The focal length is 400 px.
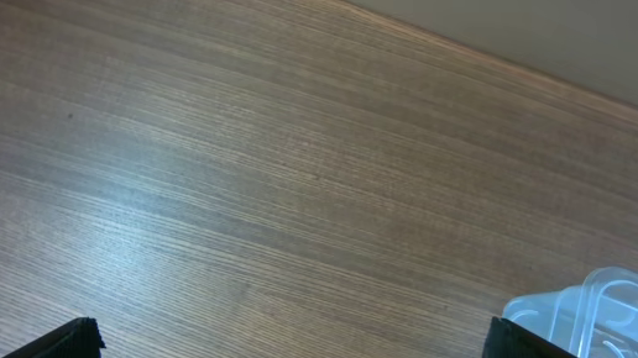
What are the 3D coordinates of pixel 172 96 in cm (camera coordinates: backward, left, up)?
(-34.8, 12.9, 7.2)

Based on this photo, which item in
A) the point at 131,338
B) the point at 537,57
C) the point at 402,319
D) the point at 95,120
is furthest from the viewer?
the point at 537,57

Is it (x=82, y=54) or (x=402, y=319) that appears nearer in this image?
(x=402, y=319)

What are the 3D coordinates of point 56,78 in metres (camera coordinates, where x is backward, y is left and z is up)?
(-0.341, 0.231, 0.089)

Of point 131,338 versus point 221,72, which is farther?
point 221,72

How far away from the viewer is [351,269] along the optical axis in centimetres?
31.8

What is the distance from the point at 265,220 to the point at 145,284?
104 millimetres

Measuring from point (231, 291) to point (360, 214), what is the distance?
4.74 inches

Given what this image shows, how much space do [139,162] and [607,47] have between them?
0.399 meters

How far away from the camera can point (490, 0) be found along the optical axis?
34.2 centimetres

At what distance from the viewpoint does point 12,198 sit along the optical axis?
0.303 meters

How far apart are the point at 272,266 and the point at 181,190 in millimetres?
97

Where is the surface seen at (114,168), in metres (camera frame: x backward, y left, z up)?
(-0.321, 0.169, 0.009)

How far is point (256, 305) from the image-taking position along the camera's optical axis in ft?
0.983

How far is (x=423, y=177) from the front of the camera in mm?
352

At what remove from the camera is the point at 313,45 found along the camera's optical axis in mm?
384

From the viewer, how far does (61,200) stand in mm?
307

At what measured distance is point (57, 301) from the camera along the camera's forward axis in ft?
0.925

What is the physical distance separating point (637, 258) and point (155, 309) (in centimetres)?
39.9

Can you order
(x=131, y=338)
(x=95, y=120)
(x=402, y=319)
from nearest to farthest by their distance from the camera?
(x=131, y=338) → (x=402, y=319) → (x=95, y=120)

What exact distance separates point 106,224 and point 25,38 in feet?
0.640

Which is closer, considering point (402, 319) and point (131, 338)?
point (131, 338)

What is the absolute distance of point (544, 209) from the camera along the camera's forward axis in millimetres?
356
